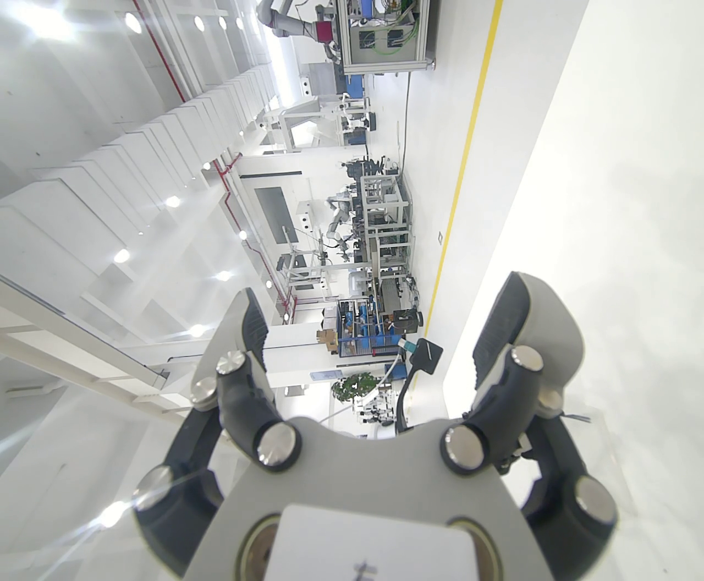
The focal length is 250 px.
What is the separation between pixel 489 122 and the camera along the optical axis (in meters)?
1.638

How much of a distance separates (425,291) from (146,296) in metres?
6.874

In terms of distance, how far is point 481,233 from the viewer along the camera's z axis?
1866 mm

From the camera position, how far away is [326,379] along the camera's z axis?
6307 mm

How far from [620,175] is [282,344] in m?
6.981

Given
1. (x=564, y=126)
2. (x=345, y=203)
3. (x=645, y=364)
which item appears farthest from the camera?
(x=345, y=203)

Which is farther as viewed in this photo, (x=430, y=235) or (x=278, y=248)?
(x=278, y=248)

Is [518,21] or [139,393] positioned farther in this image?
[139,393]

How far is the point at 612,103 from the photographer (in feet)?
0.697

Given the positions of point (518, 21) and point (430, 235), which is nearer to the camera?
point (518, 21)

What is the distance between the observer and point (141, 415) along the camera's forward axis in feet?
19.672

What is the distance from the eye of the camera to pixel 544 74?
1144mm

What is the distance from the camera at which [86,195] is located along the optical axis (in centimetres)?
506.7

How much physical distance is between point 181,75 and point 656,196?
10.022 metres

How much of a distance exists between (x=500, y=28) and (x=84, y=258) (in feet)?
24.856

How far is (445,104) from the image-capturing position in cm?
234.5

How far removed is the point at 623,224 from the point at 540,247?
106mm

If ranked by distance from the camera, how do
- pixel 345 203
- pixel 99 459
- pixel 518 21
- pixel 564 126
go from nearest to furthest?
pixel 564 126
pixel 518 21
pixel 345 203
pixel 99 459

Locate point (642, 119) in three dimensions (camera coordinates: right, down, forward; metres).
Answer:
(0.210, -0.119, 0.190)

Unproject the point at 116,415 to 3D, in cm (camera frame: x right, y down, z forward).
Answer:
(-577.3, 321.2, 549.3)

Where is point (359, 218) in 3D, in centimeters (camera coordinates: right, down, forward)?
(-24.6, -97.5, 450.4)

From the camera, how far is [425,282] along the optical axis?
11.824 feet

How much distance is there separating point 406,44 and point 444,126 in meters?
0.847
